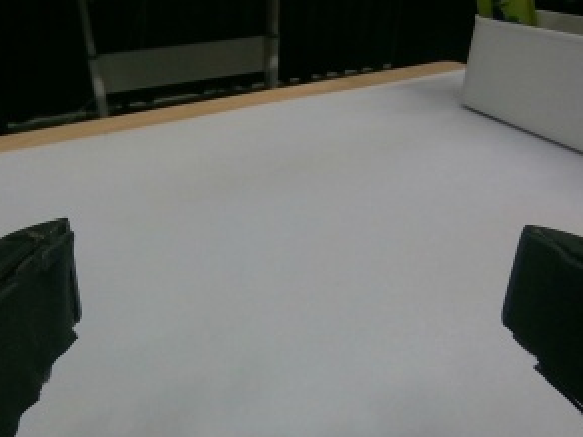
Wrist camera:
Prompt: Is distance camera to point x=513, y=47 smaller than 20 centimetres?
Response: Nope

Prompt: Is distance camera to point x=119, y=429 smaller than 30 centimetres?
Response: Yep

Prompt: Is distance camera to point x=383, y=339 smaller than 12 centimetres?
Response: Nope

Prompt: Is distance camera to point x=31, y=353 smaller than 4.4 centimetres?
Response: Nope

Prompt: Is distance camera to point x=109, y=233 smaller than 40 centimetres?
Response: Yep

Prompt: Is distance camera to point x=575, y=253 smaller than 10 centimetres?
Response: Yep

